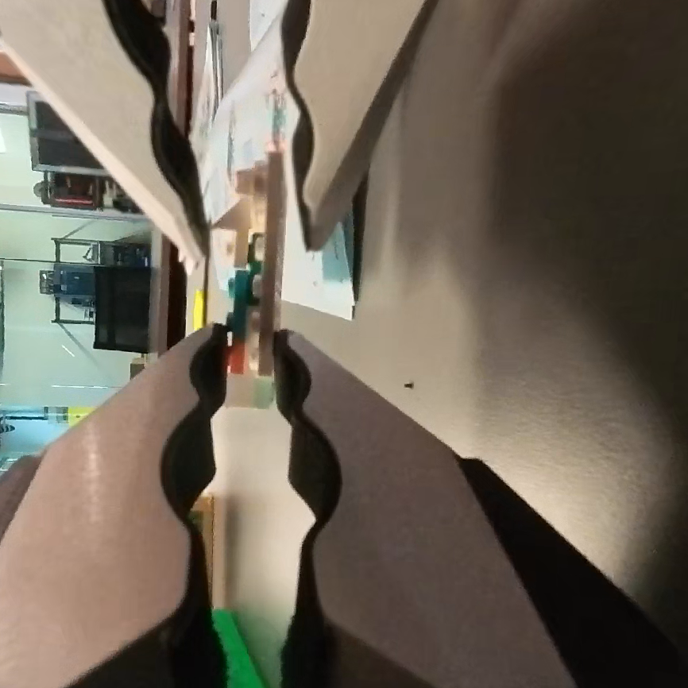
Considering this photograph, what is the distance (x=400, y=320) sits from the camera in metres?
0.174

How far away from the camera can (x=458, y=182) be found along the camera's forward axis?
0.149m

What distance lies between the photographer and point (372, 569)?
0.077 metres

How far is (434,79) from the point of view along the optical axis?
16.3 cm

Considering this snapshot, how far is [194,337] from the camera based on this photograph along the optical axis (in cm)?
12.3

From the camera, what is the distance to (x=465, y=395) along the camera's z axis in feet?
0.463

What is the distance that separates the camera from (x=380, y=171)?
191mm

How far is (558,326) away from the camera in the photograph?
0.377ft

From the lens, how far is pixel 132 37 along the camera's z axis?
0.105 m
